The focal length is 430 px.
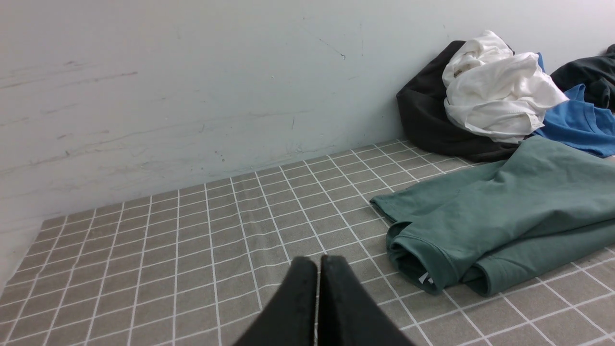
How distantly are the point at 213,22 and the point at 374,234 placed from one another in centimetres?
39.5

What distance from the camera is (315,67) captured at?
731 millimetres

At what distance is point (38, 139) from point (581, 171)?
772 millimetres

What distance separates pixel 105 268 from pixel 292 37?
17.35 inches

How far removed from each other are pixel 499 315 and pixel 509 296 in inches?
1.11

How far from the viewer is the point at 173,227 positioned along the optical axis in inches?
25.78

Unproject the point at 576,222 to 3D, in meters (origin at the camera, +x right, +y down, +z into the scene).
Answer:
(0.277, 0.045, 0.452)

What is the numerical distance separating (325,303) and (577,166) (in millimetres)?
570

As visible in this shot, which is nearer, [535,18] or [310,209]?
[310,209]

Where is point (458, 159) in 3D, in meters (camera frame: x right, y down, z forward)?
(0.243, -0.031, 0.708)

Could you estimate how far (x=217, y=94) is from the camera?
71.0cm

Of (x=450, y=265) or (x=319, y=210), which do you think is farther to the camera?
(x=319, y=210)

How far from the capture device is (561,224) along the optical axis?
45.1 cm

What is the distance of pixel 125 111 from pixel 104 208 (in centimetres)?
17.9

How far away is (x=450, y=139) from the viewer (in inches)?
28.13

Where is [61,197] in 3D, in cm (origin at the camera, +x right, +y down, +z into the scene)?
(-41.4, 3.2, 72.9)

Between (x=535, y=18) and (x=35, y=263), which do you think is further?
(x=535, y=18)

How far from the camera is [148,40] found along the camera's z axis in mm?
646

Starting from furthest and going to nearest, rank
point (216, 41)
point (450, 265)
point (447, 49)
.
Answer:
point (447, 49), point (216, 41), point (450, 265)

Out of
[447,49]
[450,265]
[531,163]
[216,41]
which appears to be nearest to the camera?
[450,265]

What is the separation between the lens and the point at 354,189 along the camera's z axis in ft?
2.21

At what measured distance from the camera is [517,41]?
0.82 m

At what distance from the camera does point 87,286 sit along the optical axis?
0.56 meters
